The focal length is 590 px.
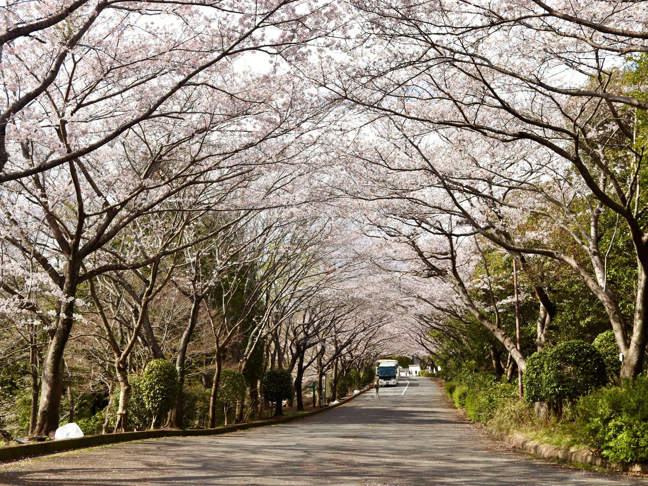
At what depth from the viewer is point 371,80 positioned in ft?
31.1

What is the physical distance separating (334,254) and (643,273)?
16.4 m

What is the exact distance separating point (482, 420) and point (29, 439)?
46.7 ft

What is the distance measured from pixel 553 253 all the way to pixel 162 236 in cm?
928

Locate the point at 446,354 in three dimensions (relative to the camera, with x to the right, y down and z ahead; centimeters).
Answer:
(1017, 929, 4913)

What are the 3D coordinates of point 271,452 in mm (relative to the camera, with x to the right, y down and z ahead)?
(-1008, 4049, 11348)

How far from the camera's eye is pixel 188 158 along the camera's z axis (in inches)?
575

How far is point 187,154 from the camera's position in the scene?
14546 millimetres

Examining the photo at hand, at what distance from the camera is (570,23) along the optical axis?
956cm

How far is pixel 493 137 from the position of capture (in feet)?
29.6

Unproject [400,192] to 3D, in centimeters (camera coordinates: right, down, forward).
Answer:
(204, -135, 1567)

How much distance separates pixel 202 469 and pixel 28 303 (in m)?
6.65

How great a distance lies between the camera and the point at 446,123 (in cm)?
909

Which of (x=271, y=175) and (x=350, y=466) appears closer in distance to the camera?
(x=350, y=466)

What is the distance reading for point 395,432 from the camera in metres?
17.8

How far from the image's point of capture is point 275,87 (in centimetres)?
1172

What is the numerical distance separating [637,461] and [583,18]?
652 cm

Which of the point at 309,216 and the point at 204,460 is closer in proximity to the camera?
the point at 204,460

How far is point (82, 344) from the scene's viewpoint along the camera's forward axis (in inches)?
838

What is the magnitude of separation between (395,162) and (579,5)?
22.3 feet

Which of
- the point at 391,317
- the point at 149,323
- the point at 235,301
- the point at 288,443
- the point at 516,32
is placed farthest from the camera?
the point at 391,317

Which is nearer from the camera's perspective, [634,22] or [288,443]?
[634,22]

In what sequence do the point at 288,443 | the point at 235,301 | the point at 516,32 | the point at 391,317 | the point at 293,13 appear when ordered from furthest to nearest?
the point at 391,317 → the point at 235,301 → the point at 288,443 → the point at 516,32 → the point at 293,13
